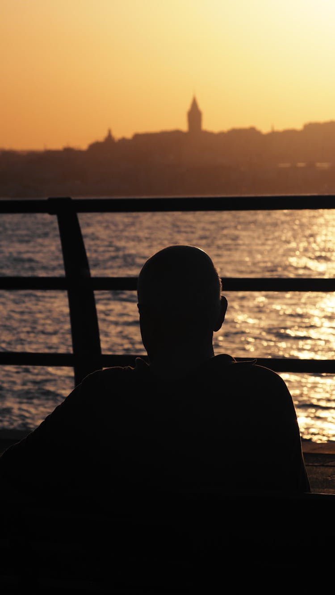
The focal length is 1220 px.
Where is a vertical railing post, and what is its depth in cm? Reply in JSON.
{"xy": [77, 290], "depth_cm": 427.4}
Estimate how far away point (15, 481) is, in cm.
200.4
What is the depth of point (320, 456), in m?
4.18
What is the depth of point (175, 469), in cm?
193.6
